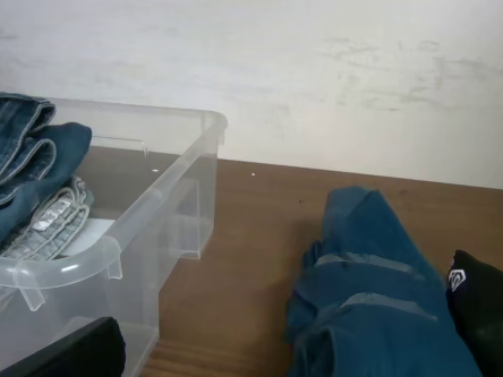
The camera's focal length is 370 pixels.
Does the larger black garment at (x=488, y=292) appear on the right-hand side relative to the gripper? Yes.
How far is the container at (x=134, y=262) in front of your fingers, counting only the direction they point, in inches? 5 in.
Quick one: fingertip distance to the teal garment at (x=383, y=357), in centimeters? 12 cm.
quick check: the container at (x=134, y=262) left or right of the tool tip Left.
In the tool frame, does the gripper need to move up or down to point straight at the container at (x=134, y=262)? Down.
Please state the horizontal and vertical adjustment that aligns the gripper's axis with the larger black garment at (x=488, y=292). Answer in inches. 6 in to the right, then 5 in down.
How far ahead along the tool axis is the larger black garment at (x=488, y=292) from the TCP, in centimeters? 17 cm.
